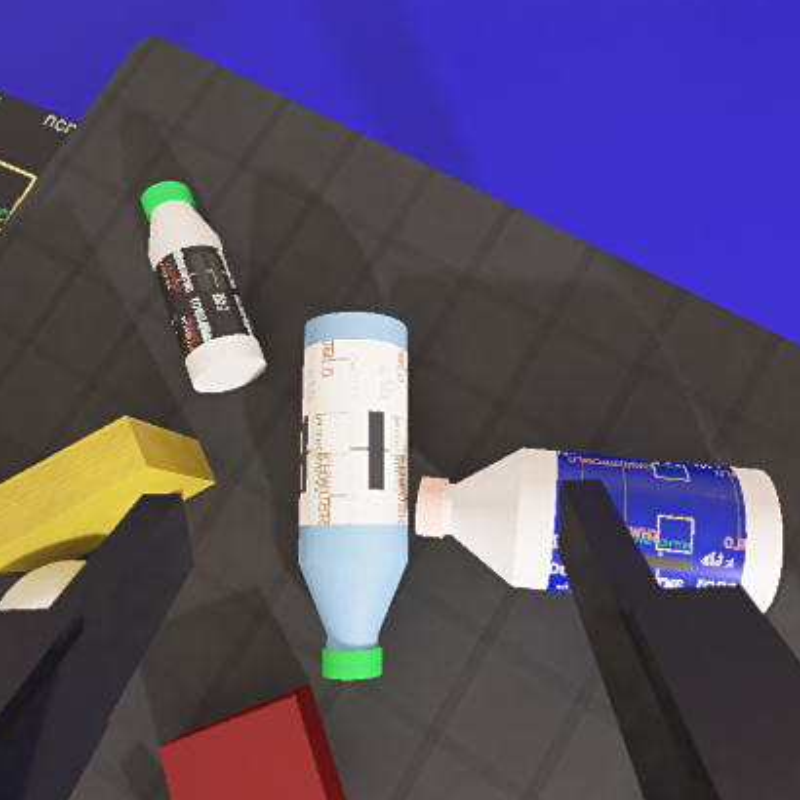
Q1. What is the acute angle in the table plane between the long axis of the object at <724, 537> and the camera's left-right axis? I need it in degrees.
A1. 7 deg

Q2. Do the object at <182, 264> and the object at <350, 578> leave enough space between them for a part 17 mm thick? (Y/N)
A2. Y

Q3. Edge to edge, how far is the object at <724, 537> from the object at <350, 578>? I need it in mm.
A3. 6 mm

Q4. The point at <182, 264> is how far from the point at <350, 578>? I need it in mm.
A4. 206 mm

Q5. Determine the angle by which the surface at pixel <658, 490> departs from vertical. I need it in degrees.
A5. 61 deg

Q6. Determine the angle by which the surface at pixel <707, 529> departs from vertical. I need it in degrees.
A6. 88 deg

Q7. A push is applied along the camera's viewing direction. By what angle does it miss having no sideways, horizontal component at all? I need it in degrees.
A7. 15 deg

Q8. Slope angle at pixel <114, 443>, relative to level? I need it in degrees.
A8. 0 deg

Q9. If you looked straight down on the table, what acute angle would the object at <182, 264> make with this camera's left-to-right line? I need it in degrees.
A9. 67 deg

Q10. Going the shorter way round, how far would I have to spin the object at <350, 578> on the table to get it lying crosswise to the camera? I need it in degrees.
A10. 90 deg

